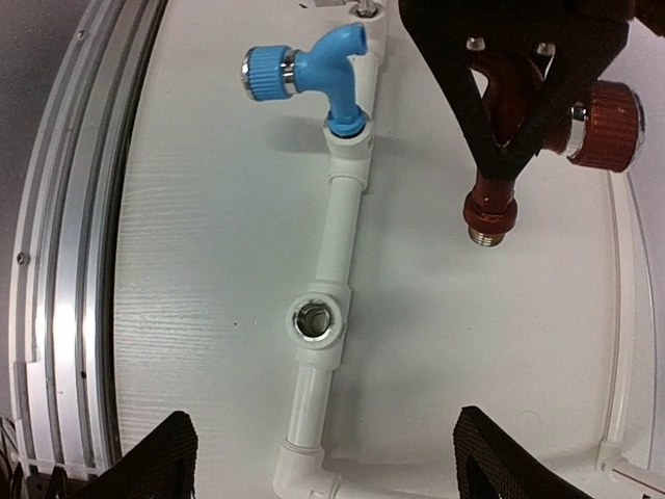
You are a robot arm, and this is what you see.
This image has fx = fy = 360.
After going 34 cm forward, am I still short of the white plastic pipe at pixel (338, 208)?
No
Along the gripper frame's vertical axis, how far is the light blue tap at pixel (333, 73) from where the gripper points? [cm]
Up by 9 cm
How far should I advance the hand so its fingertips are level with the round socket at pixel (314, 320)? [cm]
13 cm
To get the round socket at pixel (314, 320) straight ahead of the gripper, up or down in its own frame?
Down
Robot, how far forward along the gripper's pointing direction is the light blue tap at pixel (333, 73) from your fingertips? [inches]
7 in
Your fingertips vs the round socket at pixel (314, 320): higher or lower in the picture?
Lower
